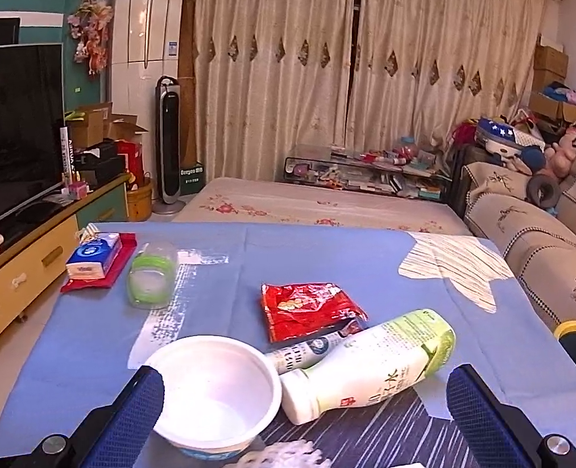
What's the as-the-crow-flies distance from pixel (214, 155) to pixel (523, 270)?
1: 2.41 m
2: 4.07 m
1
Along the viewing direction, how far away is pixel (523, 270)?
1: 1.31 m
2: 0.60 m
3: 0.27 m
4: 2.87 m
1
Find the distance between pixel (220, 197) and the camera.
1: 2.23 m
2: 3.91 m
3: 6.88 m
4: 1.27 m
1
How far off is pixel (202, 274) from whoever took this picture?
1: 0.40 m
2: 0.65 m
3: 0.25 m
1
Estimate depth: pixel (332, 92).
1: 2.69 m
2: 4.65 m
1
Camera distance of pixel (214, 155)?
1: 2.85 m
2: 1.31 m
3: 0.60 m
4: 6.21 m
1
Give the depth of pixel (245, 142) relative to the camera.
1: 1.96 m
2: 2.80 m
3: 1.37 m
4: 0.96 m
2
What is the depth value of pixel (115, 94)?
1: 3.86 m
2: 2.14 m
2
